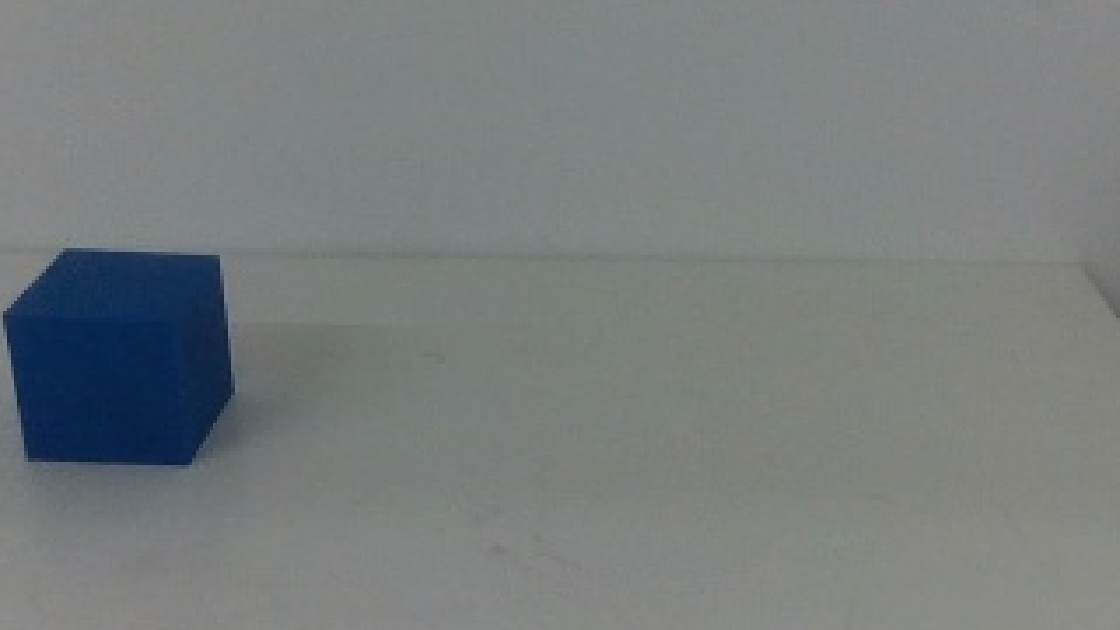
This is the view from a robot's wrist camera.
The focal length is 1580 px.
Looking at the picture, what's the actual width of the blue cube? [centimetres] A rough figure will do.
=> Roughly 7 cm.
